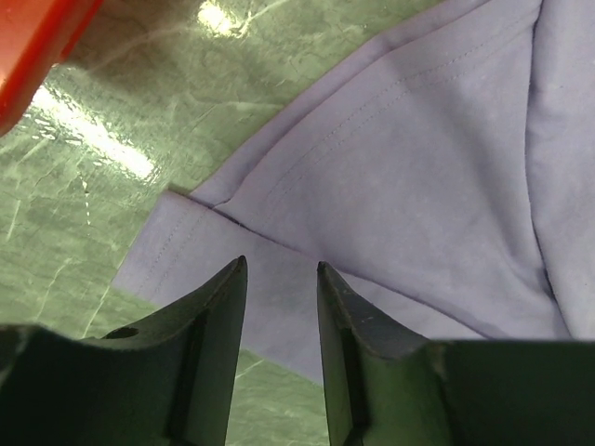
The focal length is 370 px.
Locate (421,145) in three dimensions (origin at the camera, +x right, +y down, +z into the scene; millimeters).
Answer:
(61, -39, 175)

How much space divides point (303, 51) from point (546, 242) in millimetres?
175

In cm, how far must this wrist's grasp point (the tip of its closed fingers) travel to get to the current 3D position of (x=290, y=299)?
5.2

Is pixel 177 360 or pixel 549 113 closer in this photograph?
pixel 177 360

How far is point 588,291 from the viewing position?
0.719ft

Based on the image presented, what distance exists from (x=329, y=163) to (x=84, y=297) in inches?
5.32

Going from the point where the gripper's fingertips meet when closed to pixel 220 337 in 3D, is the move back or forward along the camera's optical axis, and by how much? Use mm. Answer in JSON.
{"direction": "back", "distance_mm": 49}

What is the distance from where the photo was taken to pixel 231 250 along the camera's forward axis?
179 millimetres

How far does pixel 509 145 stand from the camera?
0.18 m

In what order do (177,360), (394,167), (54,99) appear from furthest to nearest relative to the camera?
(394,167) → (54,99) → (177,360)

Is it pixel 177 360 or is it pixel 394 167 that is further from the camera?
pixel 394 167

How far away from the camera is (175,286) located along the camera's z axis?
0.18m

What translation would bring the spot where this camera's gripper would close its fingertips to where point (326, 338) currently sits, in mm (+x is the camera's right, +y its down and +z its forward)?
(15, 16, -40)

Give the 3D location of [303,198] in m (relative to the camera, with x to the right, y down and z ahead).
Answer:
(0.004, -0.013, 0.175)

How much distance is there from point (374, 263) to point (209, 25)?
0.448 feet

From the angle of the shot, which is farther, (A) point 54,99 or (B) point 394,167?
(B) point 394,167

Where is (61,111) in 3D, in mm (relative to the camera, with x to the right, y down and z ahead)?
(-93, -46, 143)

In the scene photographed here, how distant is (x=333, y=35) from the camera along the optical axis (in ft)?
0.49

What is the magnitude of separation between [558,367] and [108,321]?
0.640 ft

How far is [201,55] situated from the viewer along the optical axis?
0.473 feet

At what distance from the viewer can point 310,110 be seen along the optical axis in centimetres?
16.0

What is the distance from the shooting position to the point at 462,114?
0.562ft

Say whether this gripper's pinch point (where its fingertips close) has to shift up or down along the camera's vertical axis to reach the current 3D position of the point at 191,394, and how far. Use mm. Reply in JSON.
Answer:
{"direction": "down", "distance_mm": 17}

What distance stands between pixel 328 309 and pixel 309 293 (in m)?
0.10

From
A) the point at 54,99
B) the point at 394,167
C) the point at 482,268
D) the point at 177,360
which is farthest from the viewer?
the point at 482,268

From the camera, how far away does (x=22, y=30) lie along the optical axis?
68 mm

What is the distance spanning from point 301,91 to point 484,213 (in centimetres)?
11.9
